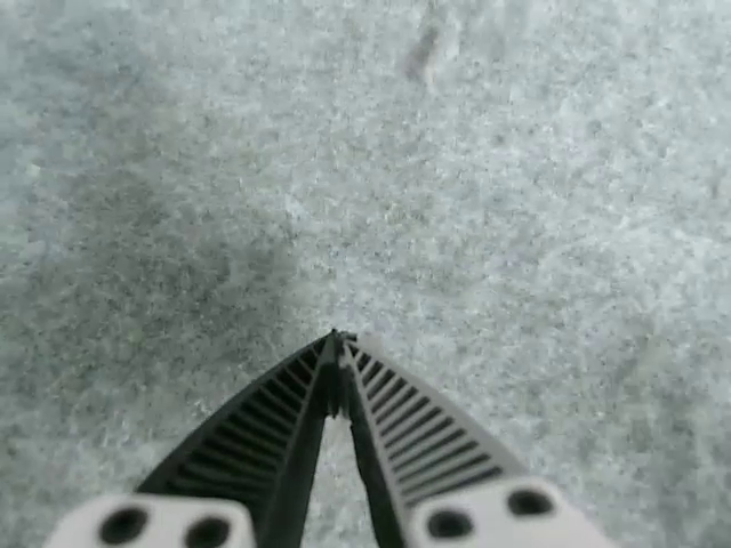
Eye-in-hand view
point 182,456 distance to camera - 8.8 centimeters.
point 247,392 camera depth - 10.8 centimeters.
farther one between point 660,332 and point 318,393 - Point 660,332.
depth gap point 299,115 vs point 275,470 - 10.8 centimeters.
